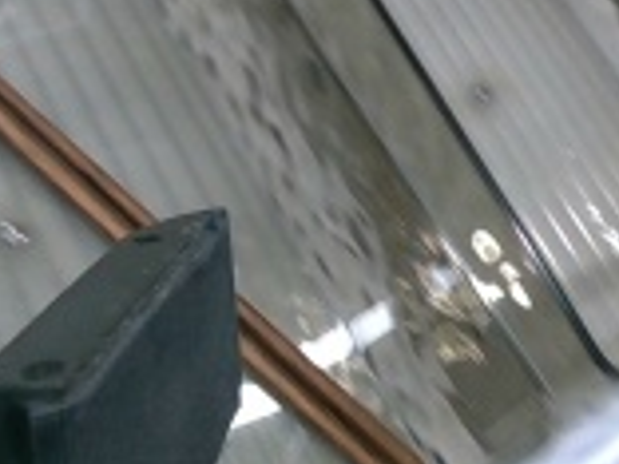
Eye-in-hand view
Input: Need depth of the point at (545, 366) from the camera. Use centimeters.
Output: The point at (545, 366) sits about 22.4 cm away.
Input: Need depth of the point at (319, 188) from the camera. Use centimeters.
Output: The point at (319, 188) sits about 25.6 cm away.
Input: Need depth of the point at (251, 33) from the camera. Use centimeters.
Output: The point at (251, 33) sits about 26.5 cm away.
Input: Need depth of the point at (430, 239) from the camera. Use centimeters.
Output: The point at (430, 239) sits about 21.3 cm away.
